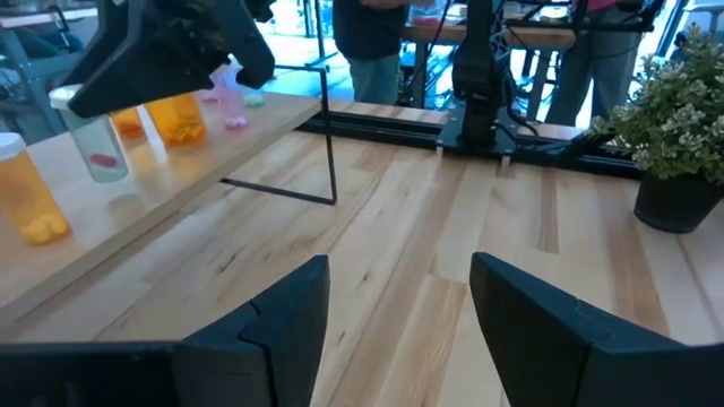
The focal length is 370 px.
<question>Counting items across the picture from one side, which side, left or right, should you count from for the slim orange bottle at (174, 113) to be counted before the white cap at (11, 139)?</question>
<answer>right</answer>
<question>If the arm carries something sideways from the slim orange bottle at (174, 113) to the white cap at (11, 139), which direction does it move across the picture, left or right?</question>
<answer>left</answer>
<question>Which would a lidar pulse from the camera bounce back from later: the white cap at (11, 139) or the slim orange bottle at (174, 113)?</question>
<answer>the slim orange bottle</answer>
